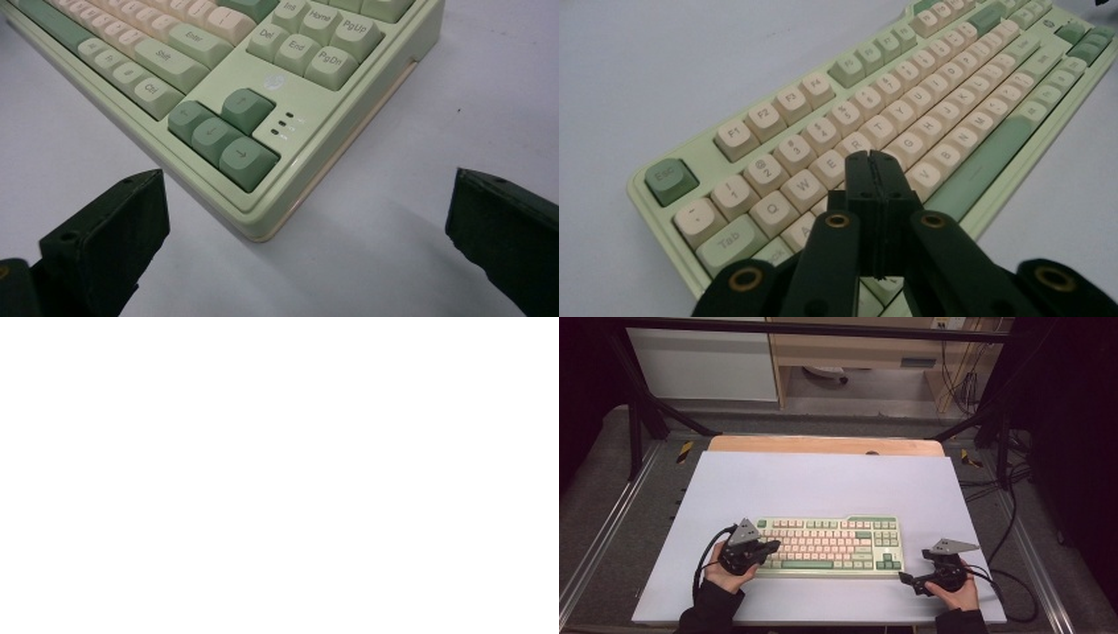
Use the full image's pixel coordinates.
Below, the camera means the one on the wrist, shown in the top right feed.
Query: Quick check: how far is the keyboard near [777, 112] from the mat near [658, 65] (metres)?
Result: 0.143
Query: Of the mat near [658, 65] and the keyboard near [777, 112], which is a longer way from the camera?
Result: mat
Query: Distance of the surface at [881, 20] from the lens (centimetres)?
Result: 28.3
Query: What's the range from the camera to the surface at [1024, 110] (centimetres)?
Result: 18.5
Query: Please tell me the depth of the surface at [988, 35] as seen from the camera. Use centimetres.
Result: 22.4
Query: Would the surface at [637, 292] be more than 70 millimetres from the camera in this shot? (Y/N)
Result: Y
